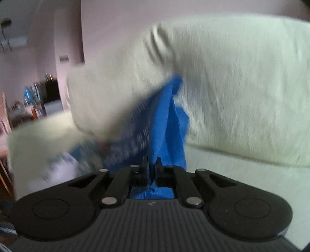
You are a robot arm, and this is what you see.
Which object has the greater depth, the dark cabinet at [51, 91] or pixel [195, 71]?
The dark cabinet at [51, 91].

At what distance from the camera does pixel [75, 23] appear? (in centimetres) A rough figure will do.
158 centimetres.

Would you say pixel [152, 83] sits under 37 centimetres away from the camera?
No.

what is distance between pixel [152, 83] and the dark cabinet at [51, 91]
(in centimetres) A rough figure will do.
225 centimetres.

